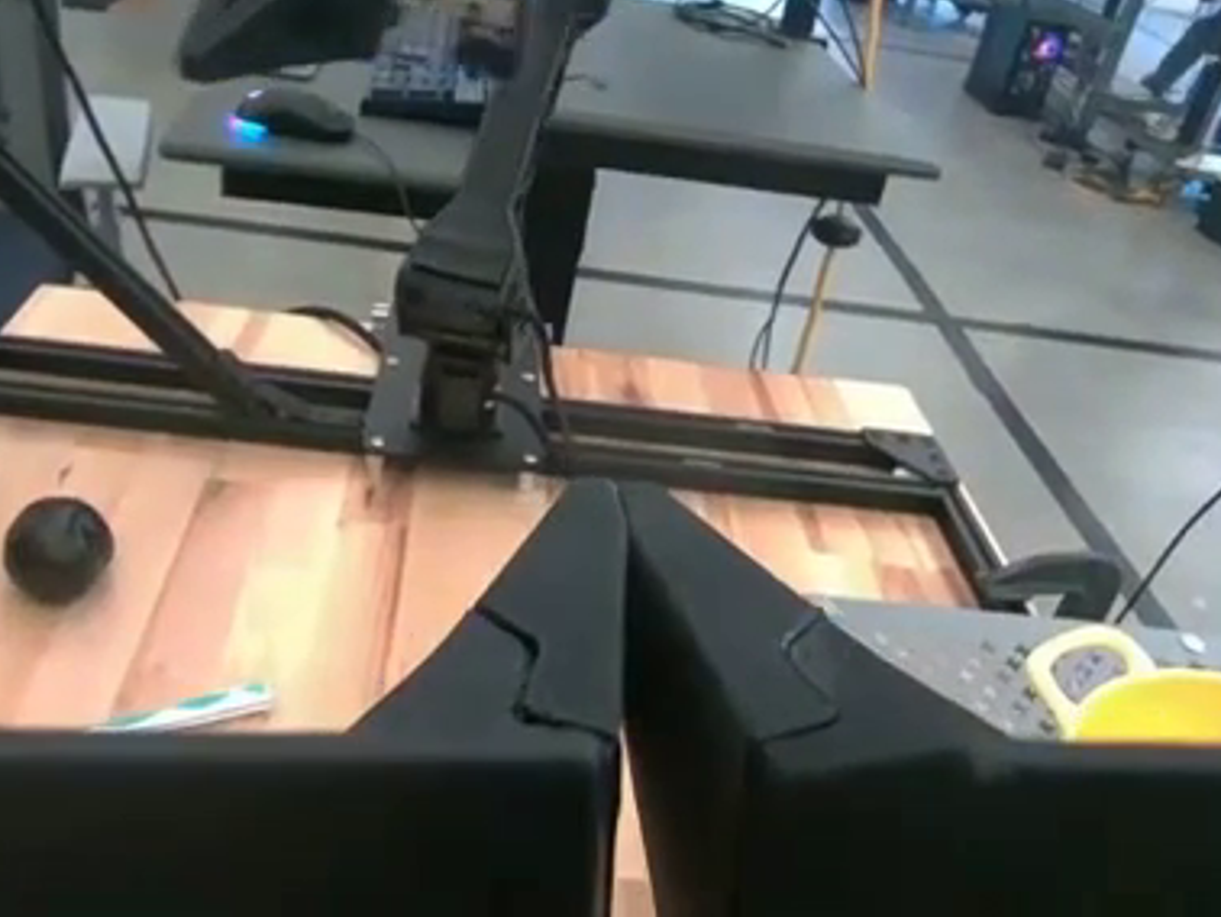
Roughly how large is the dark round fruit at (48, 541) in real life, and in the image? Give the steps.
Real size ≈ 5.6 cm
Opposite edges: (20, 512), (90, 583)
Apparent size = √((90 - 20)² + (583 - 512)²) = 100 px
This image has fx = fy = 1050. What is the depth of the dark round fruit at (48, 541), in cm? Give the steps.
Depth = focal length · real size / apparent size = 1050 · 5.6 / 100 = 58.8 cm
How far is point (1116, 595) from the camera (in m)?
0.699
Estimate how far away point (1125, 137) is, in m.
4.478
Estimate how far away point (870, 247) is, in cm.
349.9
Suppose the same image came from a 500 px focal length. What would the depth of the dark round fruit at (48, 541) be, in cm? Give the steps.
Depth = focal length · real size / apparent size = 500 · 5.6 / 100 = 28.0 cm
